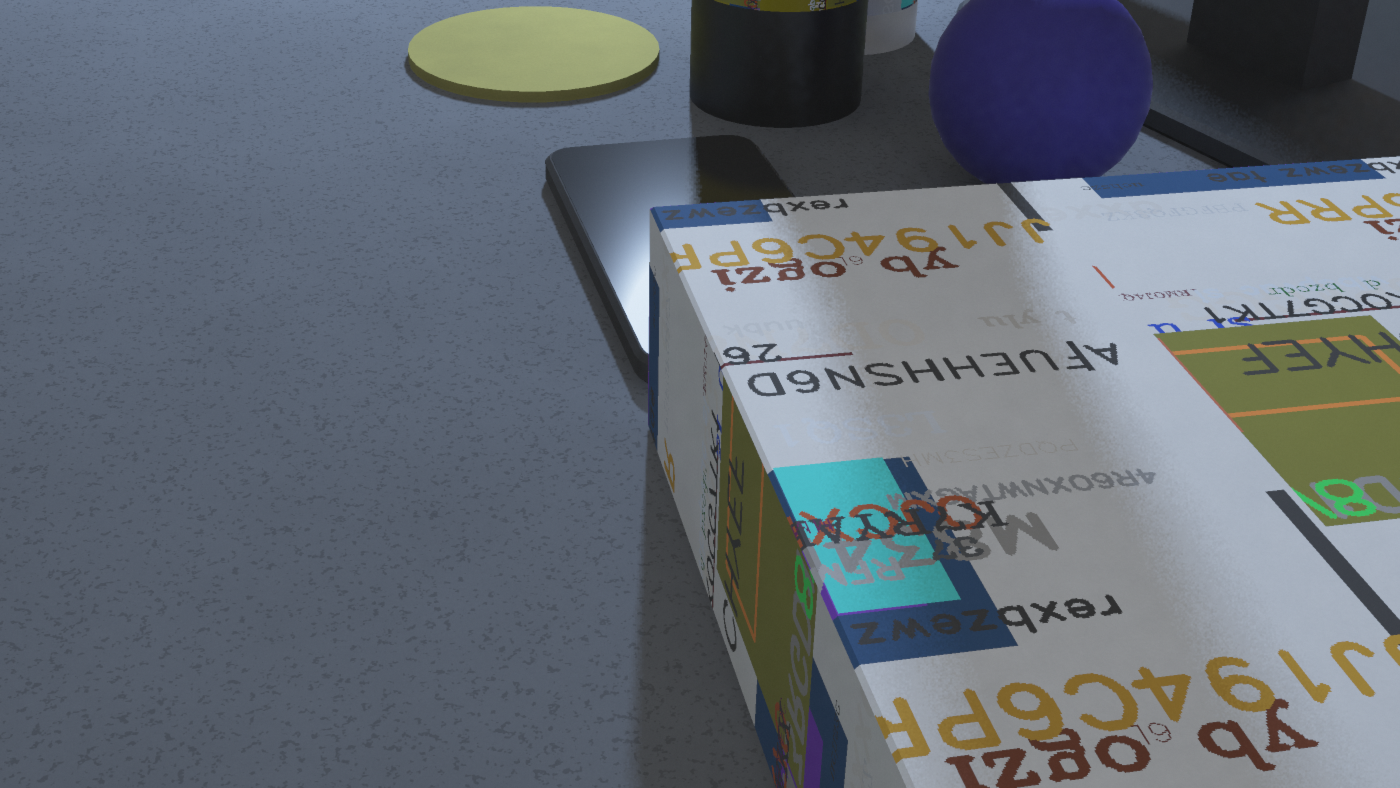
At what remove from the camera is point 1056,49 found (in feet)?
1.630

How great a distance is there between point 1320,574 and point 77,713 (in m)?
0.223

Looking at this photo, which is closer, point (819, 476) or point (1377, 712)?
point (1377, 712)

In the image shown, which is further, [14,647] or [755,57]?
[755,57]

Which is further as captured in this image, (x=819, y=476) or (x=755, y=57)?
(x=755, y=57)

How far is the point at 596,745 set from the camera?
323mm

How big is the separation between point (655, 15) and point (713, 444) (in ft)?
1.229

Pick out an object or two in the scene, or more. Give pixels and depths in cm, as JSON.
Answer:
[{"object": "ball", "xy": [1040, 88], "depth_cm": 49.8}]

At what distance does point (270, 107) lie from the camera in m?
0.590

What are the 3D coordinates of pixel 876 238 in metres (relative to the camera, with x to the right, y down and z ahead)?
(0.038, -0.034, 0.377)

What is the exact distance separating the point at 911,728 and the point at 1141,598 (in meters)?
0.049

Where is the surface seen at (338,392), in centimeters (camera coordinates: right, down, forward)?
(-8.9, 0.0, 43.0)

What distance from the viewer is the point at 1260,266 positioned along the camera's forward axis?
1.214 ft

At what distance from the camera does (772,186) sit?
0.523 metres

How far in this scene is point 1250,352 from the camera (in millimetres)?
337

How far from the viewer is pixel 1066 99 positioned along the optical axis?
49.8cm

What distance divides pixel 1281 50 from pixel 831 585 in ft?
1.328

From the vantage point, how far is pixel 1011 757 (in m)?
0.238
